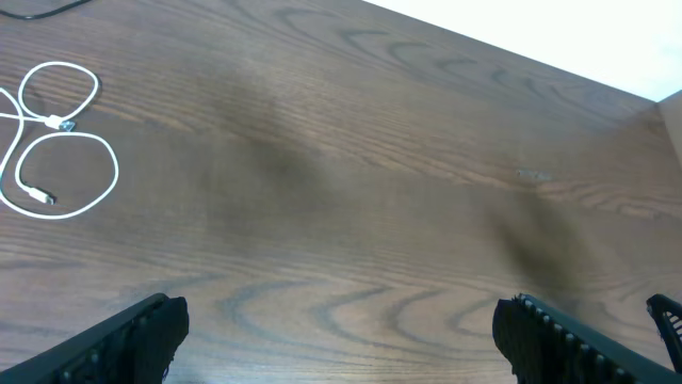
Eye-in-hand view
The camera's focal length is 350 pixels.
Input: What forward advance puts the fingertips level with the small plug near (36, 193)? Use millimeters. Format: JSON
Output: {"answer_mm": 258}
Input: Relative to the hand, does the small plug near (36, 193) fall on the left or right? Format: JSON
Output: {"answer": "left"}
